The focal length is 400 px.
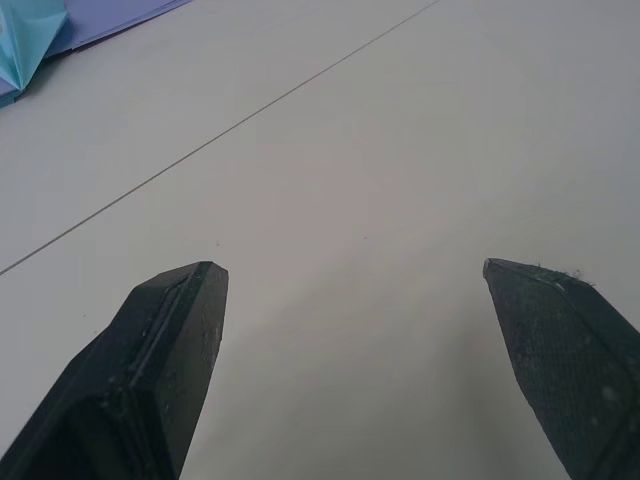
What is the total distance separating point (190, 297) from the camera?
7.2 centimetres

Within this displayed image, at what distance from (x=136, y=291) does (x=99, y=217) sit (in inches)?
5.93

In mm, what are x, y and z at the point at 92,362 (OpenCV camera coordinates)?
(-34, 18, 58)

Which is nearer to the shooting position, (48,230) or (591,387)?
(591,387)

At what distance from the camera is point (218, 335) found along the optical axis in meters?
0.091

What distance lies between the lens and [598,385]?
60 millimetres

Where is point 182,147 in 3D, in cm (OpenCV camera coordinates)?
(-7.7, -5.1, 21.9)

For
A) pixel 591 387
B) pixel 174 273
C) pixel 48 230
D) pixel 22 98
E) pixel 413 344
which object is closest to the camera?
pixel 591 387

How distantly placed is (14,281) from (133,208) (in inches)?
2.49

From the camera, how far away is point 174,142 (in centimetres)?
22.3

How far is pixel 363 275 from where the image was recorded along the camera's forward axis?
0.141 m

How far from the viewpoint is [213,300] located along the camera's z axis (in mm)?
90

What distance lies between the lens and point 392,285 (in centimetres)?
13.6

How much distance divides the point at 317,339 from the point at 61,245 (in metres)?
0.149

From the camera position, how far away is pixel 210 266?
0.088m

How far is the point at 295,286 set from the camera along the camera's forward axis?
14.2 cm

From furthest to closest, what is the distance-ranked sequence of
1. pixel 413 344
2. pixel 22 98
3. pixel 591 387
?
pixel 22 98
pixel 413 344
pixel 591 387

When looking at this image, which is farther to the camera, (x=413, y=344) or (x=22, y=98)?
(x=22, y=98)

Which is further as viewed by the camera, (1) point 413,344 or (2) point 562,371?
(1) point 413,344

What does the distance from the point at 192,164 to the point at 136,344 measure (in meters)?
0.166

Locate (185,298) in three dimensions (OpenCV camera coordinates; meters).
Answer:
(-0.024, 0.011, 0.071)

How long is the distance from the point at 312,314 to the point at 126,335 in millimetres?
77
